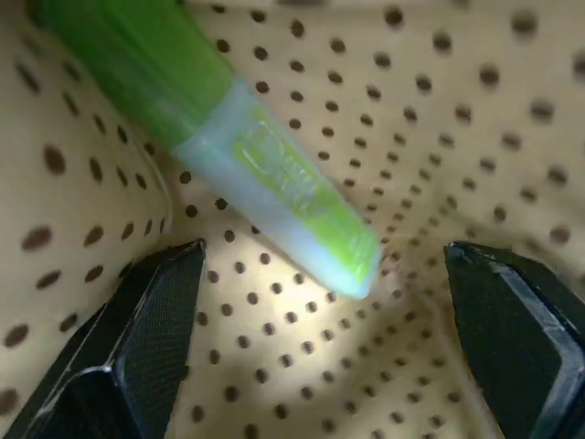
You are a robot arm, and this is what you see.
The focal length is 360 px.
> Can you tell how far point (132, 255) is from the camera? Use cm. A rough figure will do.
Estimated at 8 centimeters.
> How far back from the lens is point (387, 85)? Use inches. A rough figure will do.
Approximately 3 inches.
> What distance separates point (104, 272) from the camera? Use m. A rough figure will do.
It's about 0.07 meters away.
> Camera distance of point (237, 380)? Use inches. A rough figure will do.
The camera is 4 inches from point (237, 380).
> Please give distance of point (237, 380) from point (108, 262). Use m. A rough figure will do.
About 0.05 meters.
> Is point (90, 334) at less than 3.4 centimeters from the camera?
no
